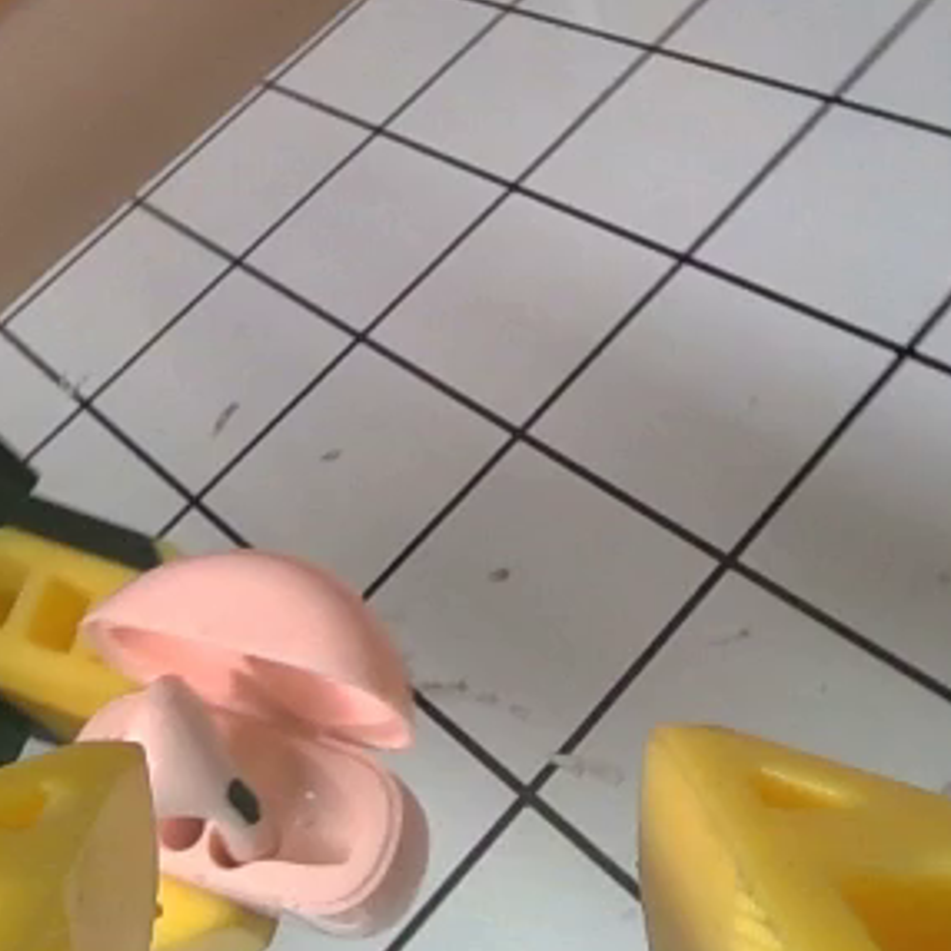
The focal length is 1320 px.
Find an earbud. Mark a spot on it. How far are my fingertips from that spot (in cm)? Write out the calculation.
Where the fingertips would meet: pixel (390, 801), depth ≈ 9.3 cm
Earbud: pixel (204, 793), depth ≈ 15.4 cm
Ahead = object depth - fingertip depth = 15.4 - 9.3 = 6.1 cm
Right of the fingertips ≈ -2.1 cm
Down from the fingertips ≈ 2.2 cm
Straight-line distance = √(ahead² + right² + down²) = √(6.1² + (-2.1)² + 2.2²) = 6.8 cm
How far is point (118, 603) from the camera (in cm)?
16.9
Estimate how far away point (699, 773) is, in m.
0.080
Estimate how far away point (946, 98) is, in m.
0.528
